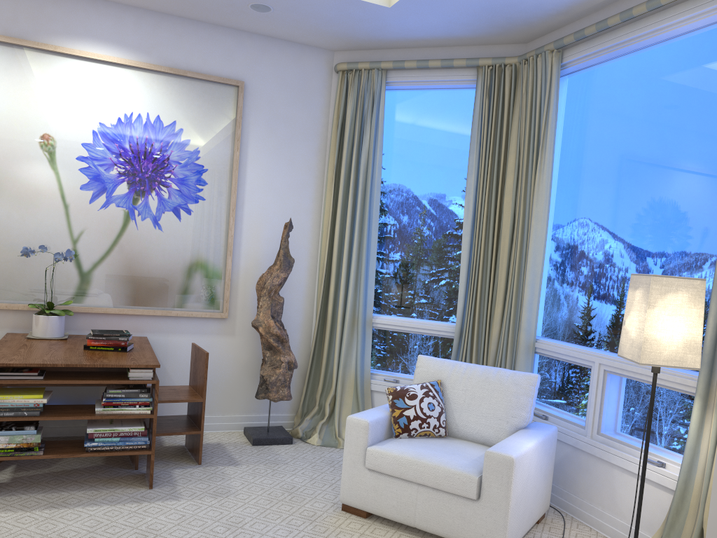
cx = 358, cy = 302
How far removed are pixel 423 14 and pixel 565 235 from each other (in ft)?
4.61

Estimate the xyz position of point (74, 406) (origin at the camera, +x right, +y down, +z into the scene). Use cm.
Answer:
(-135, 50, 295)

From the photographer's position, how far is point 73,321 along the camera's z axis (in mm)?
3584

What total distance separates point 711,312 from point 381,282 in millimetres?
2084

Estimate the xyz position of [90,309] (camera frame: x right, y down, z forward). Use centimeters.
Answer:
(-155, 4, 359)

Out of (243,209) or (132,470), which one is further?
(243,209)

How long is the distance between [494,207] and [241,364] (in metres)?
1.86

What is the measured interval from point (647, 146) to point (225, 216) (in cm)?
238

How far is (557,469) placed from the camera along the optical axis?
3.19 meters

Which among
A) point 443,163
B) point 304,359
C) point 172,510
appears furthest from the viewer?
point 304,359

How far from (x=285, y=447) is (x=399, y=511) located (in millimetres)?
1229

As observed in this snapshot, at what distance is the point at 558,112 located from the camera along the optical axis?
11.3 feet

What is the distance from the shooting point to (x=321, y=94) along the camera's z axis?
13.2ft

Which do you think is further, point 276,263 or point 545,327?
point 276,263

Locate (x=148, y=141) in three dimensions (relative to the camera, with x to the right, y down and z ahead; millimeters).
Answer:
(-1231, -941, 3639)

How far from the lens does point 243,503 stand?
2.88 meters

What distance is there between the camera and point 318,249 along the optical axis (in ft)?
13.5

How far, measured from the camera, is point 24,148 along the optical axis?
11.1ft

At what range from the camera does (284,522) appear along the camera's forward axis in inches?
107

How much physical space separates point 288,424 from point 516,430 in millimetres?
1762

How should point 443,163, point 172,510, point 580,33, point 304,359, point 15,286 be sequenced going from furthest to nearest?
point 304,359, point 443,163, point 15,286, point 580,33, point 172,510

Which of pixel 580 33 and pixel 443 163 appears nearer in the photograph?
pixel 580 33

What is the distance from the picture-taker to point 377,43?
381 centimetres
